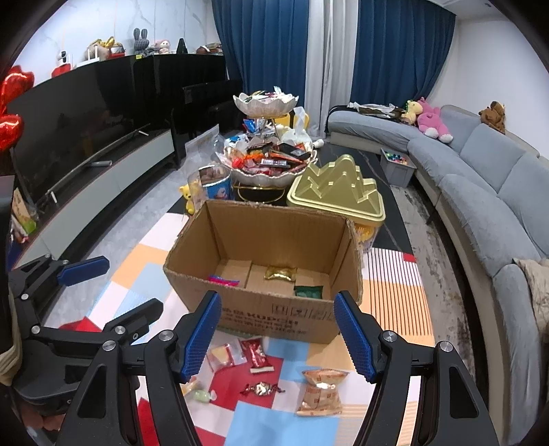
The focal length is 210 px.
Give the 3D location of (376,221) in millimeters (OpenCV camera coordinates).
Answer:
(196, -29, 387)

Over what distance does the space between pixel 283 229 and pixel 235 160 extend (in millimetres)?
299

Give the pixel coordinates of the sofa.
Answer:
[487,192]

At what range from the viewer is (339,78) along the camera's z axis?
1.904m

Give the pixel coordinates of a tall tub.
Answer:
[213, 182]

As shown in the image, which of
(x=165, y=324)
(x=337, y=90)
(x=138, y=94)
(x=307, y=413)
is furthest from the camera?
(x=337, y=90)

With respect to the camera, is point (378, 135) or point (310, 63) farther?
point (310, 63)

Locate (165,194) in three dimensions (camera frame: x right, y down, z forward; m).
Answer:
(-0.842, -0.311, 1.406)

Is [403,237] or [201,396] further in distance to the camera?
[403,237]

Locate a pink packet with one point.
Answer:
(223, 280)

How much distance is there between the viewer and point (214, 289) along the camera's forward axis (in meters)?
0.222

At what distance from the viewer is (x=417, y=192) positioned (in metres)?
1.481

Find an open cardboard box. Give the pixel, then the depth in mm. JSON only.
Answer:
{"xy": [275, 317], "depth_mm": 248}

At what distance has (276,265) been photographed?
1.338 ft

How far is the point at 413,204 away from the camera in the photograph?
1.348 meters

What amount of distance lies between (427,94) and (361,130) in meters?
1.441

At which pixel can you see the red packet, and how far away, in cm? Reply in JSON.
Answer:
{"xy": [256, 355], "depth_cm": 27.7}

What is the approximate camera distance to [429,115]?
1.552 meters

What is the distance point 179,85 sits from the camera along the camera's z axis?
147.9 cm

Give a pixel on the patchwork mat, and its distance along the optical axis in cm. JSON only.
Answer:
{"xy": [395, 298], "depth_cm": 36.7}

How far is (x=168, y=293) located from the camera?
14.54 inches

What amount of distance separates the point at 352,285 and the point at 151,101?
1.989m

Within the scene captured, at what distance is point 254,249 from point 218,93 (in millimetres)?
2054
